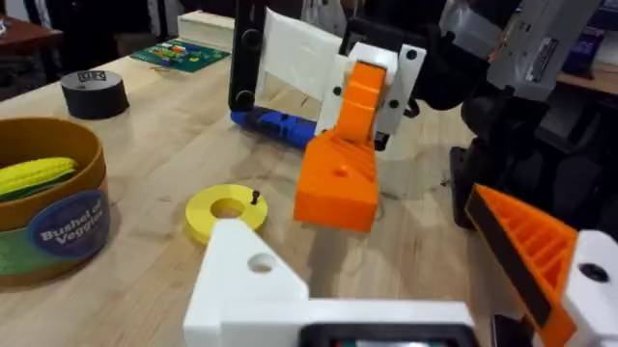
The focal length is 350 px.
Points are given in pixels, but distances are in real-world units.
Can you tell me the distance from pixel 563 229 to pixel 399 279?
8.14 inches

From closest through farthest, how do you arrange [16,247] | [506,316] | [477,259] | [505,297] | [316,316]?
[316,316] → [16,247] → [506,316] → [505,297] → [477,259]

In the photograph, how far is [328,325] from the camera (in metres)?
0.100

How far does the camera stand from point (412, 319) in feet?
0.343

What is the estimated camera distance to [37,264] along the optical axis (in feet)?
0.939

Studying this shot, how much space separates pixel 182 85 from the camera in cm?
68.5

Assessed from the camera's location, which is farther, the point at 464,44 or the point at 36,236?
the point at 464,44

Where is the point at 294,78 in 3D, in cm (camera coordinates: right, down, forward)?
(-1.1, -9.6, 34.2)

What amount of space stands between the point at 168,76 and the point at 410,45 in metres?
0.578

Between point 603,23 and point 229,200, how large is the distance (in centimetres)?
174.5

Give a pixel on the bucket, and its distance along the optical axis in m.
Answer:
(43, 208), 0.261 m

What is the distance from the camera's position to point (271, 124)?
20.93 inches

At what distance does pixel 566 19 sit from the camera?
0.334 meters

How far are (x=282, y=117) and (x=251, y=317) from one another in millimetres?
458

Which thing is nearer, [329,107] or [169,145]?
[329,107]

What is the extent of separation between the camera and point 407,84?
0.918ft

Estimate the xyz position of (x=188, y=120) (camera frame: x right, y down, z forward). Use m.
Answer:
(-0.191, -0.092, 0.572)

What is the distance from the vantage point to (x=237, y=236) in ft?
0.458
